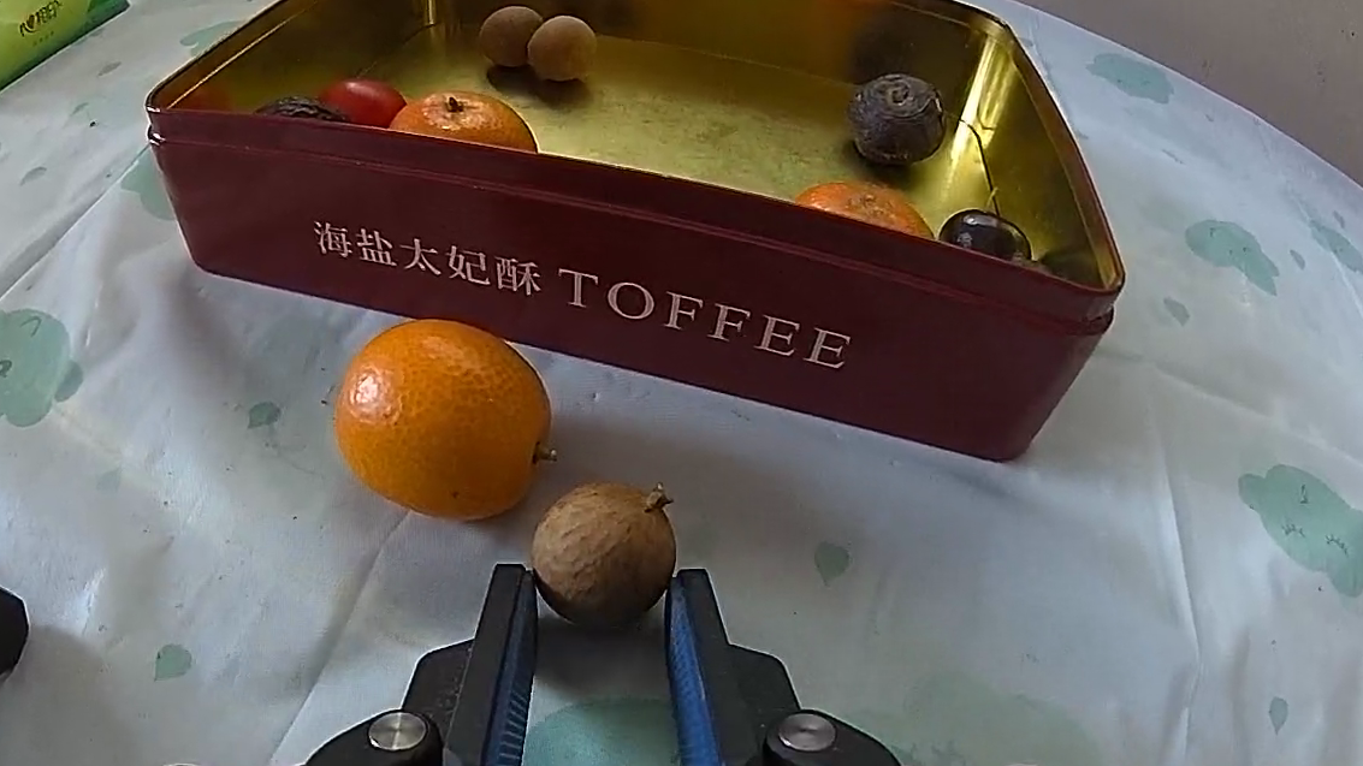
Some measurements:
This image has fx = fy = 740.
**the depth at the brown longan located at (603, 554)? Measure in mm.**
approx. 114 mm

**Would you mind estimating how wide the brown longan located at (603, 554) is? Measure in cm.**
approx. 2.4 cm

